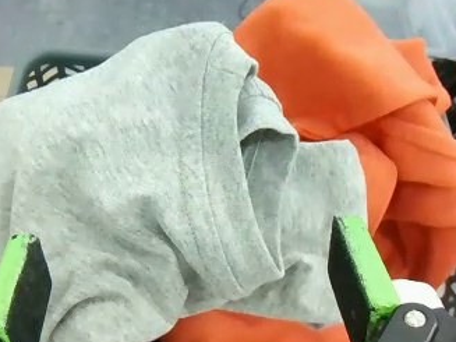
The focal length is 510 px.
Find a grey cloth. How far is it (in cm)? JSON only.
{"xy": [169, 189], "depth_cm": 19.2}
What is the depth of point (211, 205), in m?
0.191
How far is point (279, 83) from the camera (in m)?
0.310
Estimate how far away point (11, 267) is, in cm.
11.5
